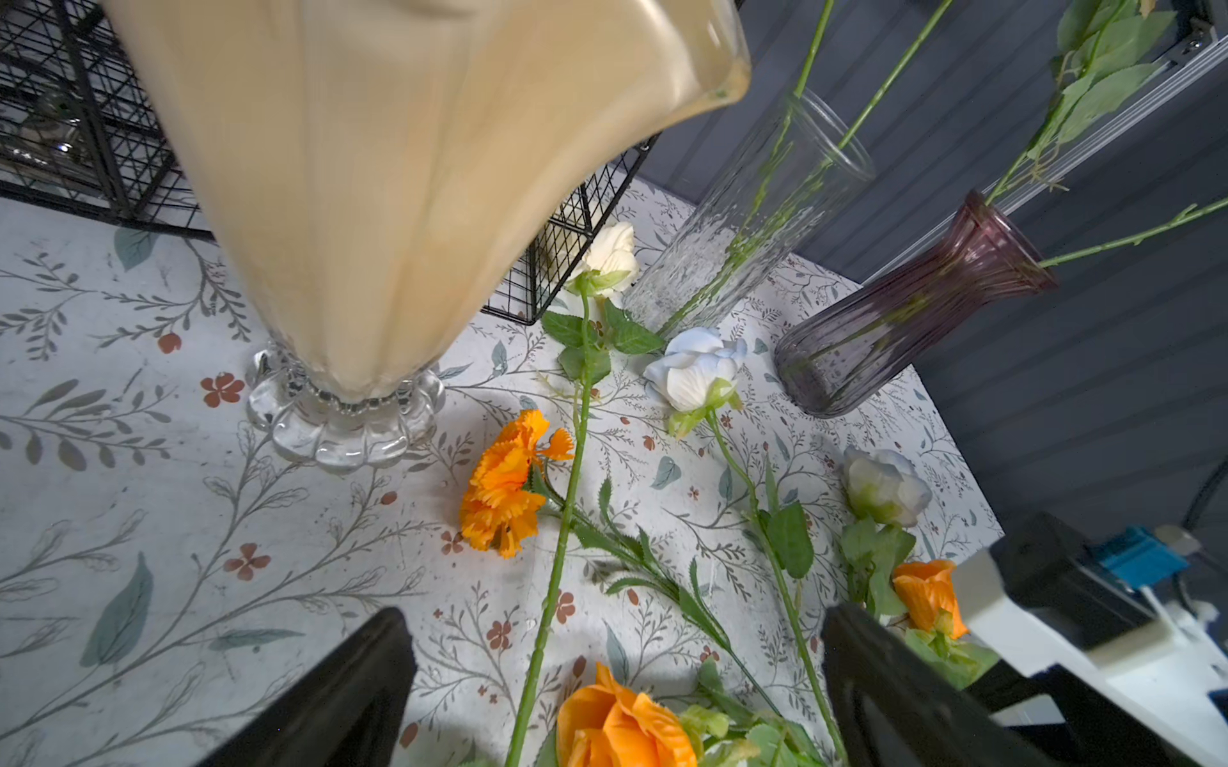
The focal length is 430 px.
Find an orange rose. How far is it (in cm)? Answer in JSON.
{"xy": [616, 730], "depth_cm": 17.9}
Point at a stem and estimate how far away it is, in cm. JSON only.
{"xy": [586, 397], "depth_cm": 29.6}
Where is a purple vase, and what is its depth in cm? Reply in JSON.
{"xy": [863, 339], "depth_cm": 41.5}
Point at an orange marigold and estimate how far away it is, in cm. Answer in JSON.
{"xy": [501, 507], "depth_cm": 21.1}
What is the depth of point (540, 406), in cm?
29.4
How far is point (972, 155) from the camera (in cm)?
59.6
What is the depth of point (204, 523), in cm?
18.0
